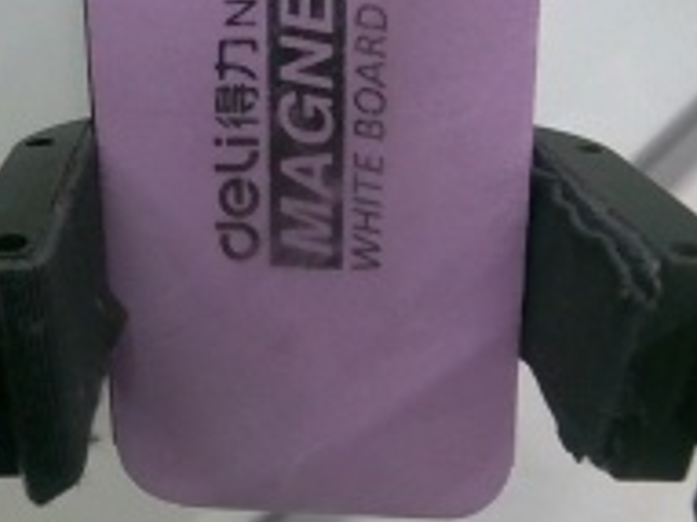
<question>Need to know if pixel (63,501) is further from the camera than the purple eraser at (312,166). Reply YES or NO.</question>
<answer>YES</answer>
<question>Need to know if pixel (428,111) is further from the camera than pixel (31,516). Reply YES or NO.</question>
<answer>NO</answer>
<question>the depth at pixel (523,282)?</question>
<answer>105 millimeters</answer>
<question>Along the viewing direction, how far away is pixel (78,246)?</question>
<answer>87 millimeters</answer>
